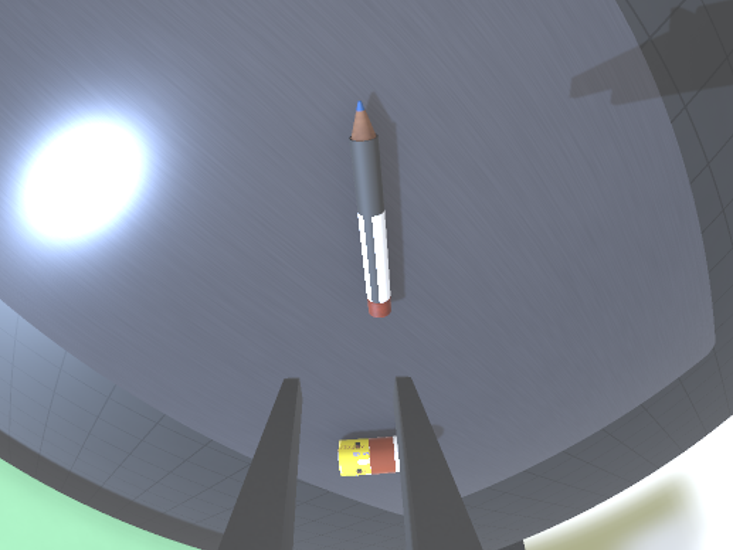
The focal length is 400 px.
depth of the battery at (x=369, y=455)

12.4 inches

More than 5 inches between the camera and the marker at (x=370, y=211)? True or false?

true

What's the distance to the surface at (x=116, y=389) from the camera position?

11.6 inches

In this image, is the surface at (x=132, y=501) over 10 inches away from the camera? True or false?

true

Guess how far the surface at (x=547, y=27) is from the lens.

6.0 inches

Which one is farther, camera-wise: the surface at (x=277, y=288) or the surface at (x=121, y=189)?

the surface at (x=277, y=288)

